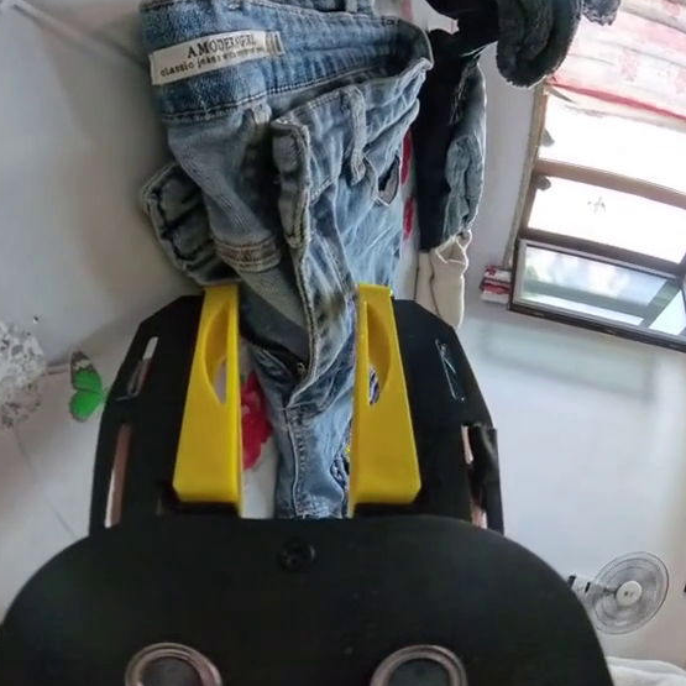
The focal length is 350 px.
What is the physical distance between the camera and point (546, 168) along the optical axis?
1.785m

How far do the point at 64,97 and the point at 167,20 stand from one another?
4.7 centimetres

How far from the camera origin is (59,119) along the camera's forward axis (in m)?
0.077

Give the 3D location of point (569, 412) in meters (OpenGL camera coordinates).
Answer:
(1.456, -0.487, -2.003)

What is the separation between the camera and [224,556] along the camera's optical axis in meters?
0.050

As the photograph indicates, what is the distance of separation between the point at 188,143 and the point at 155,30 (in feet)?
0.134

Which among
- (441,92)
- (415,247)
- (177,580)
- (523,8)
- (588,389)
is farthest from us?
(588,389)

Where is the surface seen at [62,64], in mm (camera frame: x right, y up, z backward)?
(-95, 91, -67)

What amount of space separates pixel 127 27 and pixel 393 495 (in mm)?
178

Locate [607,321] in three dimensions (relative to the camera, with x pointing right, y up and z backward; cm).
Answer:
(183.8, 7.1, -204.7)

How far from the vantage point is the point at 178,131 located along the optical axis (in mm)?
95

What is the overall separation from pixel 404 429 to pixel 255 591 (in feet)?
0.153

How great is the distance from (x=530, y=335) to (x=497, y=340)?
0.853 feet

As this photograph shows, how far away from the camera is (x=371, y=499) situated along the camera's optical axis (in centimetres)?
7.0

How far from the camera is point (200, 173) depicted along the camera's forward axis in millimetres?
103

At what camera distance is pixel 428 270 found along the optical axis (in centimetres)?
70.1

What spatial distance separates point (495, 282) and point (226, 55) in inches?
97.97

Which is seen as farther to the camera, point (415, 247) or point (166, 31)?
point (415, 247)

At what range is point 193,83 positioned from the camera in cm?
8.4

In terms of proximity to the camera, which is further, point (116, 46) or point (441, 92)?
point (441, 92)

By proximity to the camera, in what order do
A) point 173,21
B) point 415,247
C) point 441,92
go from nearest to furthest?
point 173,21, point 441,92, point 415,247

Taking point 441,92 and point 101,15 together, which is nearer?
point 101,15

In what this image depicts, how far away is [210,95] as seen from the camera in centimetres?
8.9
